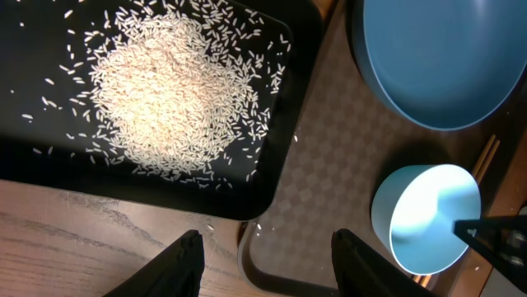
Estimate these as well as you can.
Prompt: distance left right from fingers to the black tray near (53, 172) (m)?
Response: left: 0.163 metres

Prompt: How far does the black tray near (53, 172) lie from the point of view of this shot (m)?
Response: 0.204 metres

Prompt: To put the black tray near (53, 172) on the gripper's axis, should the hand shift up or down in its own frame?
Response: down

